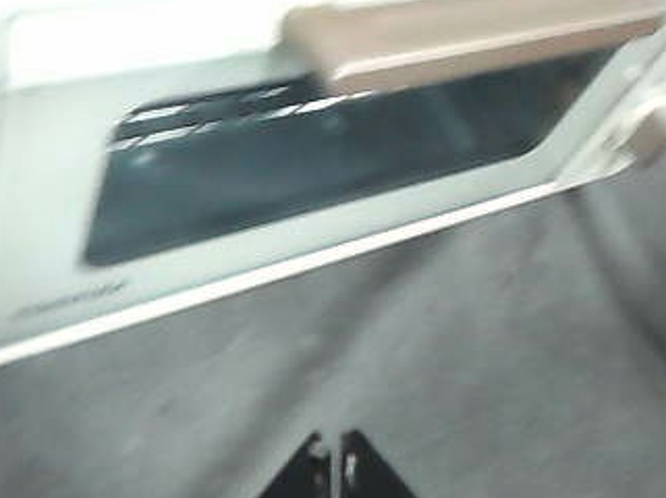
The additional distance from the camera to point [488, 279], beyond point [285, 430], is 0.09 metres.
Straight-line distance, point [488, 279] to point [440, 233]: 0.03 metres.
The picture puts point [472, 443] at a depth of 0.42 metres.
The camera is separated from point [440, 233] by 0.49 metres.
